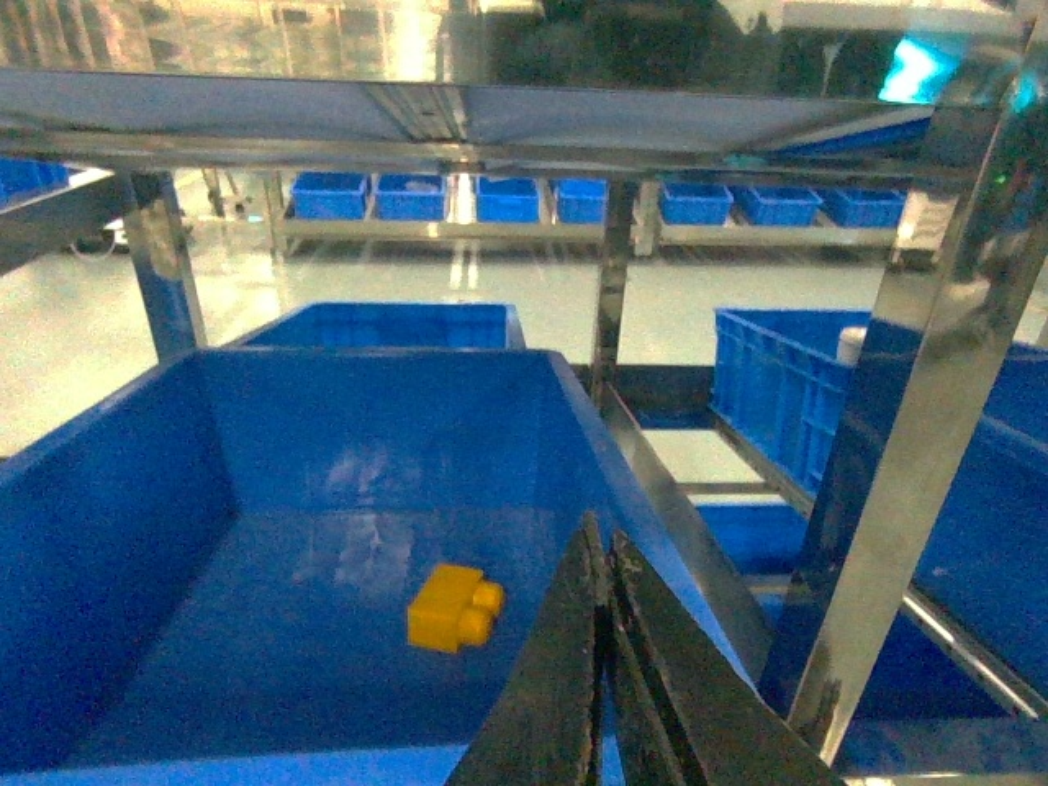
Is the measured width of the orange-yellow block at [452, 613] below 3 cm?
Nope.
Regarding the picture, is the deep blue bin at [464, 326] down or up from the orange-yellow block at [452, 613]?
up
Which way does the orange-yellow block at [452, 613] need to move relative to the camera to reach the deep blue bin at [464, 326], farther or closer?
farther
